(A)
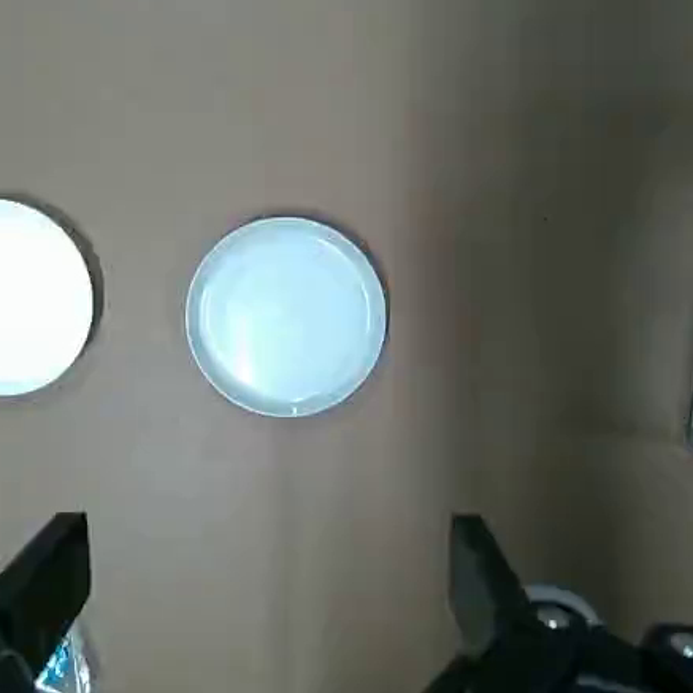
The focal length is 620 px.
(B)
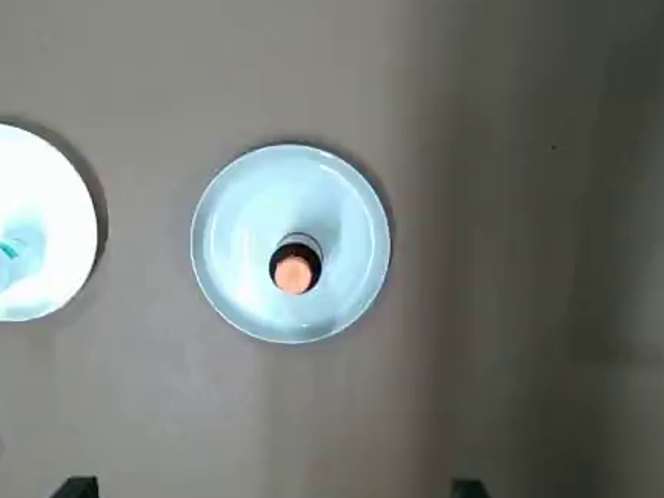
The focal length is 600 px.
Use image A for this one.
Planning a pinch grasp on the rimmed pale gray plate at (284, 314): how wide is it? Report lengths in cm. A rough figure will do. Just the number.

19

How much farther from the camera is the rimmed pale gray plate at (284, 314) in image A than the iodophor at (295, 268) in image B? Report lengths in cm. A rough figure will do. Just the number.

11

